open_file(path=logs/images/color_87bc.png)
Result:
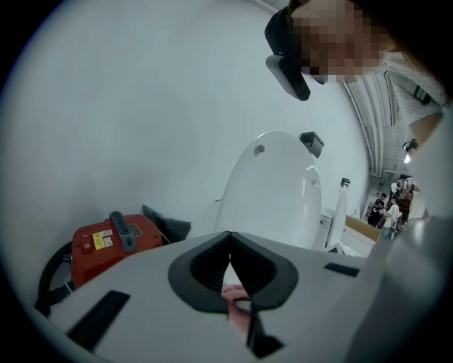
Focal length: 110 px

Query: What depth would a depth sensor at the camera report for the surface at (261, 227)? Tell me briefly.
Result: Close to 8.3 inches.
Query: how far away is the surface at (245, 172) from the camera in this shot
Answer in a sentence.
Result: It's roughly 7.3 inches from the lens.
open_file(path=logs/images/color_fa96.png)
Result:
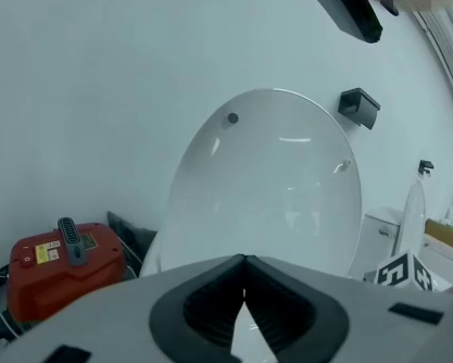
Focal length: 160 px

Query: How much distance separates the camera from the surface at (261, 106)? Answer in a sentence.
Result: The camera is 9.2 inches from the surface at (261, 106).
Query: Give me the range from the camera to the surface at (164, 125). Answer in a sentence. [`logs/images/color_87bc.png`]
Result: That's 16.5 inches.
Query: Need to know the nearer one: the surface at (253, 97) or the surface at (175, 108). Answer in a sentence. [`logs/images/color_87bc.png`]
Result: It looks like the surface at (175, 108) is nearer.
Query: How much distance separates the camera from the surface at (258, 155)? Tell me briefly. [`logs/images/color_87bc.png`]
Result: 8.0 inches from the camera.
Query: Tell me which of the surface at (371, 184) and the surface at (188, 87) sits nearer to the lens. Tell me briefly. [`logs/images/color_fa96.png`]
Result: The surface at (188, 87), I think.
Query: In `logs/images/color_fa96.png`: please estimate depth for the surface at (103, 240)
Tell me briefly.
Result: 12.8 inches, roughly.
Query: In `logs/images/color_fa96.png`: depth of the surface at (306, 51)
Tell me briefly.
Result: About 20.6 inches from the camera.
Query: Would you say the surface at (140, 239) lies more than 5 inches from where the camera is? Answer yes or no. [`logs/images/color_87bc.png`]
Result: yes
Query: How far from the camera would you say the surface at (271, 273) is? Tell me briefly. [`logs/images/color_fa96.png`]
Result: Somewhere near 3.0 inches.
